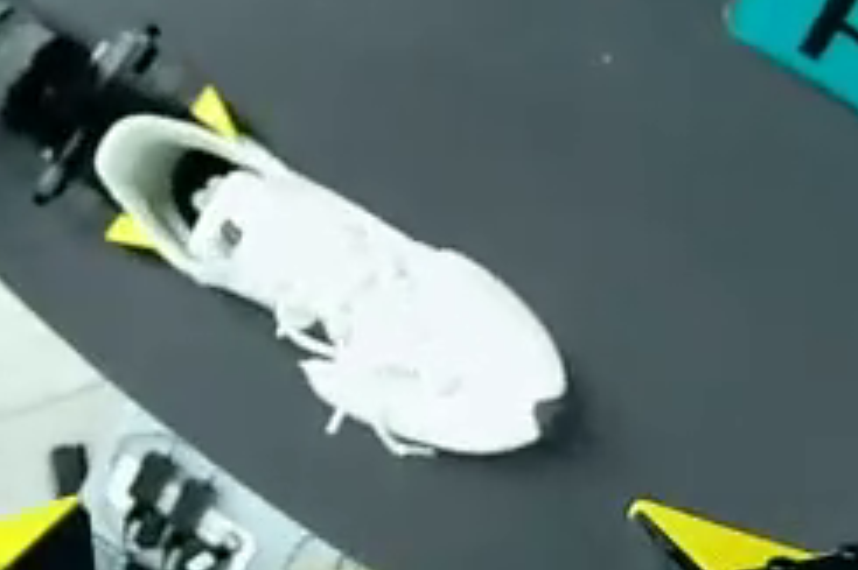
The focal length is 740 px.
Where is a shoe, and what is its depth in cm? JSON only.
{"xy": [421, 347], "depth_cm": 36.4}
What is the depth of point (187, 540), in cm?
110.6
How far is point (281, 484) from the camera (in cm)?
45.4
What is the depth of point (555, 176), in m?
0.440
